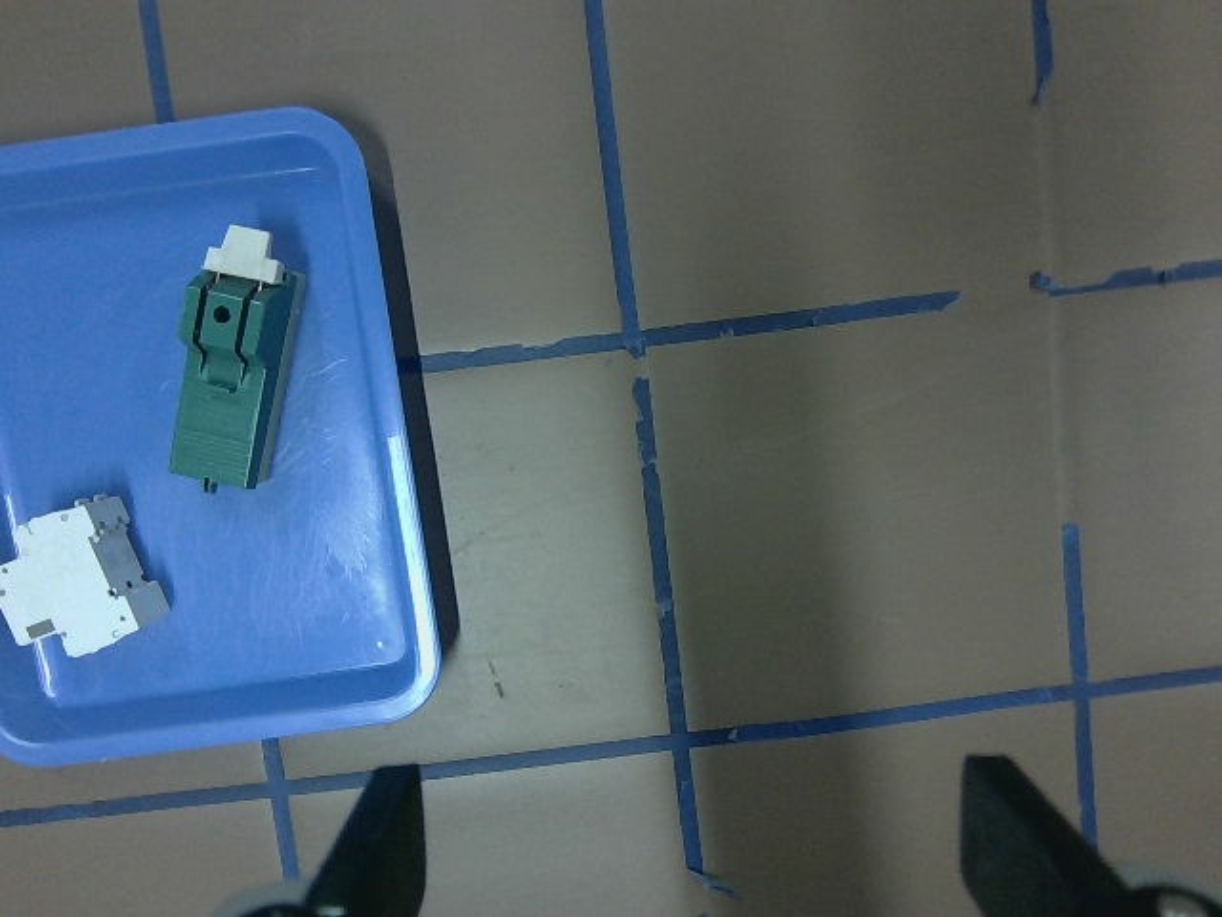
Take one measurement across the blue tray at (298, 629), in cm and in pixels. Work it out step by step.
Actual size ≈ 33.5 cm
Edge pixels: (143, 129), (225, 743)
Size in pixels = √((225 − 143)² + (743 − 129)²) = 619 px
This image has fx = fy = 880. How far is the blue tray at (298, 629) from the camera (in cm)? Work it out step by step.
Depth = focal length × actual size ÷ size in pixels = 880 × 33.5 ÷ 619 = 47.6 cm
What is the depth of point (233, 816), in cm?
52.7
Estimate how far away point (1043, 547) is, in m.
0.518
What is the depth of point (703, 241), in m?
0.494
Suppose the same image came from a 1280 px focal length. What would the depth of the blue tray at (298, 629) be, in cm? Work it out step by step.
Depth = focal length × actual size ÷ size in pixels = 1280 × 33.5 ÷ 619 = 69.3 cm
